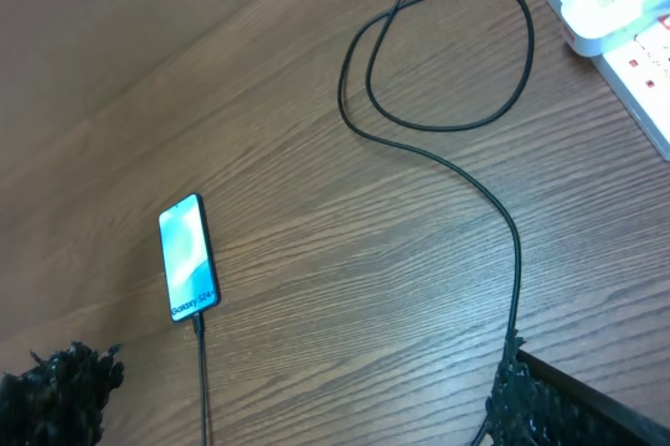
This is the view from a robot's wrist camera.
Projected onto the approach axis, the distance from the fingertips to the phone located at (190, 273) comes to 0.359 m.
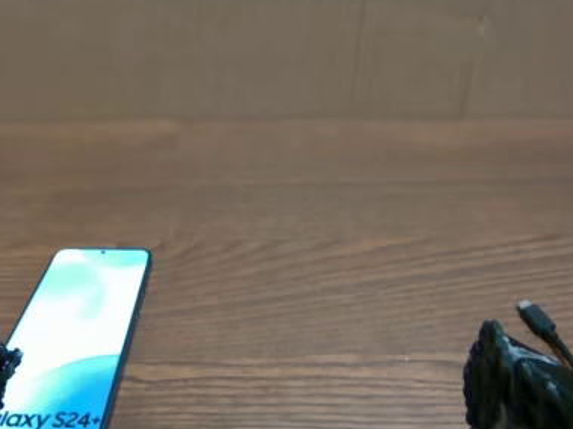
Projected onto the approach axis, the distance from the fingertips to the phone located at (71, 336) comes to 0.159 m.
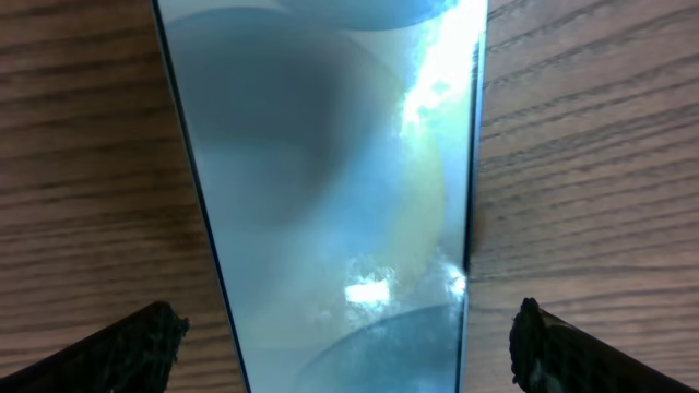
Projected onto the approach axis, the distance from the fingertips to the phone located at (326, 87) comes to 0.018 m.
